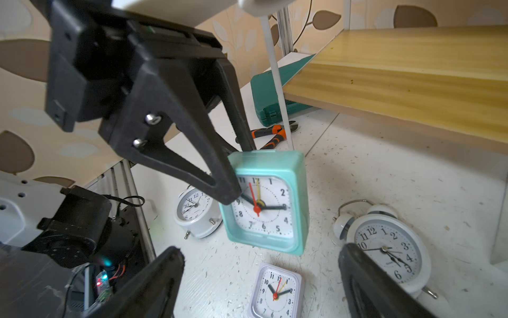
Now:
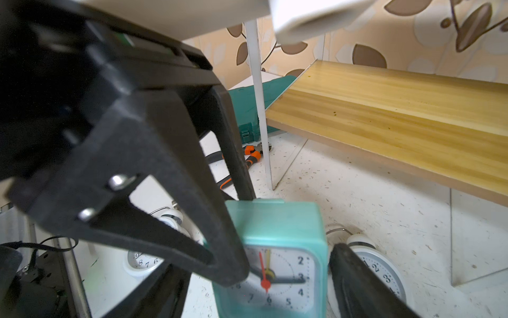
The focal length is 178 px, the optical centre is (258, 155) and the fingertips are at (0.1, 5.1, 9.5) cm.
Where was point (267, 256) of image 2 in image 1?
[257, 189]
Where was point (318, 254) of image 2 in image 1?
[288, 180]
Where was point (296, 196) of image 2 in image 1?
[319, 170]
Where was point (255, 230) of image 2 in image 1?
[246, 165]
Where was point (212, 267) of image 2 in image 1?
[214, 187]
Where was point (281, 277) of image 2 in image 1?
[269, 206]
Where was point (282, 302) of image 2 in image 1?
[273, 229]
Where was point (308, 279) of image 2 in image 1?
[289, 208]
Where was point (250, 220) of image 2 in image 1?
[245, 161]
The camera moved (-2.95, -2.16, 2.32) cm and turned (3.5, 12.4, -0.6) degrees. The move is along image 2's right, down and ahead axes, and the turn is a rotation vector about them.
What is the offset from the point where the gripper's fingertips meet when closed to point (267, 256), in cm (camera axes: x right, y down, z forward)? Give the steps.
Same point in image 1: (257, 189)
Lens distortion: small
Corrected for the turn = (257, 189) rotated by (-3.5, -12.4, 0.6) degrees = (217, 201)
Parallax in y = 201 − 256 = -55 px
Pixels from centre = 201 − 155 = 46 px
Depth = (focal length × move down − pixels from centre × move ahead) / parallax = (178 × (-2.16) − 46 × 2.32) / (-55) = (-384.48 − 106.72) / (-55) = -491.2 / (-55) = 8.9 cm
Right of the camera ≈ 0.5 cm
Down from the camera ≈ 4.7 cm
From the fingertips = (right, down, depth) − fingertips = (0.5, 4.7, 8.9) − (0.1, 5.1, 9.5) = (0.4, -0.4, -0.6) cm
Between the fingers? yes
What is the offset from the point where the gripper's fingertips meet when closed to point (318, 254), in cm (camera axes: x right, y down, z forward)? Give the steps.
Same point in image 1: (288, 180)
Lens distortion: small
Corrected for the turn = (288, 180) rotated by (-3.5, -12.4, 0.6) degrees = (249, 191)
Parallax in x = 249 − 318 = -69 px
Pixels from centre = 249 − 258 = -9 px
Depth = (focal length × move right − pixels from centre × move ahead) / parallax = (178 × (-2.95) − (-9) × 2.32) / (-69) = (-525.1 − (-20.88)) / (-69) = -504.22 / (-69) = 7.3 cm
Right of the camera ≈ 2.5 cm
Down from the camera ≈ 3.8 cm
From the fingertips = (right, down, depth) − fingertips = (2.5, 3.8, 7.3) − (0.1, 5.1, 9.5) = (2.4, -1.3, -2.2) cm
Between the fingers? no
